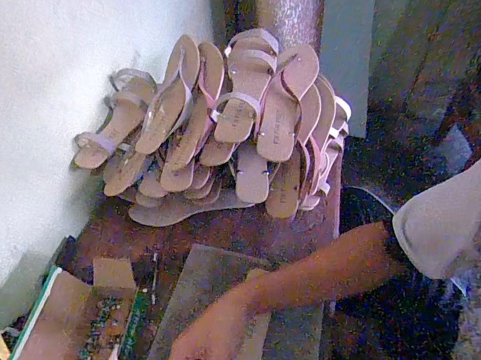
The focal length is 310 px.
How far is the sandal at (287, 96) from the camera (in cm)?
50.5
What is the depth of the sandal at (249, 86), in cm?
49.2
